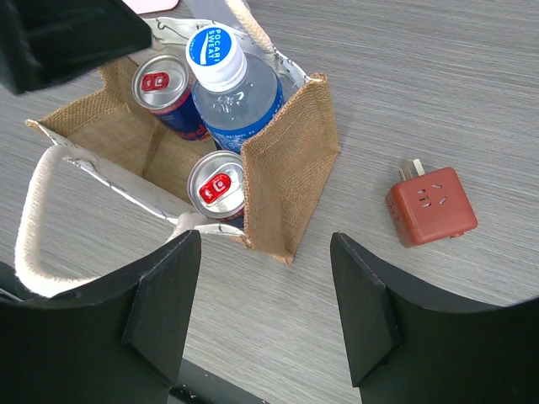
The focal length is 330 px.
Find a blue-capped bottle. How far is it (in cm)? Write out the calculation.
Location: (237, 88)
Edge pixels: (186, 48), (265, 125)
Size in pixels = √((265 - 186)² + (125 - 48)²) = 110 px
Actual size ≈ 6.5 cm
Depth = focal length × actual size / size in pixels = 330 × 6.5 / 110 = 19.5 cm
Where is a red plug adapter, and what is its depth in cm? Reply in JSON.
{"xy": [429, 206], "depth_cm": 27.9}
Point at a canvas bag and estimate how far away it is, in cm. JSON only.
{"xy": [113, 139], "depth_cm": 31.2}
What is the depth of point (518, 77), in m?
0.340
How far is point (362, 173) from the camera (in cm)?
35.4
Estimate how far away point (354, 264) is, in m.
0.107
